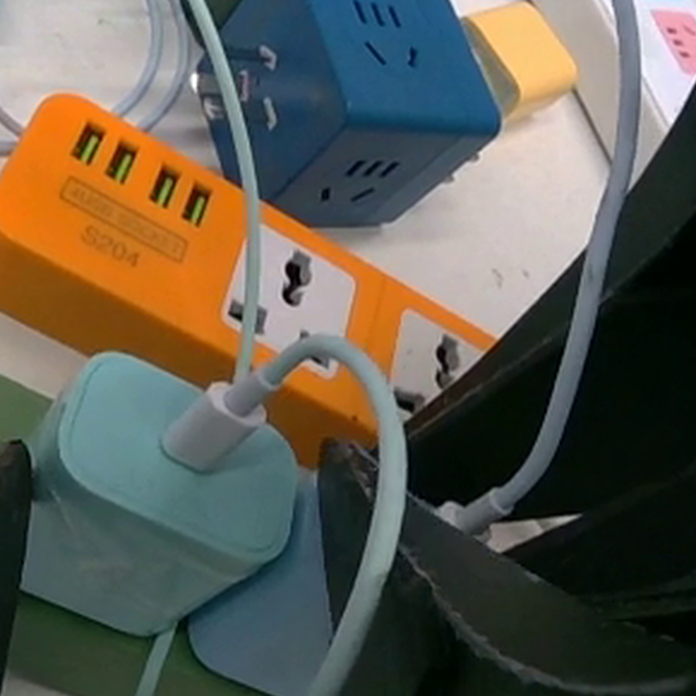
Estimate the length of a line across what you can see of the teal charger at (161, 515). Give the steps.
Actual span ≈ 4.1 cm
Edge pixels: (31, 450), (263, 566)
Span in pixels = sqrt((263 - 31)^2 + (566 - 450)^2) = 259 px
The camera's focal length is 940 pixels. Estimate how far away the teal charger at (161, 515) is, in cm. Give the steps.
Distance from the camera = focal length * actual span / span in pixels = 940 * 4.1 / 259 = 14.9 cm
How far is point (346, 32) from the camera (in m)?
0.25
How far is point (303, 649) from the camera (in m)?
0.17
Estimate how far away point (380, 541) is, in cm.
10.2
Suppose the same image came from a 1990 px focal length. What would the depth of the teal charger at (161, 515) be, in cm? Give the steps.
Distance from the camera = focal length * actual span / span in pixels = 1990 * 4.1 / 259 = 31.5 cm
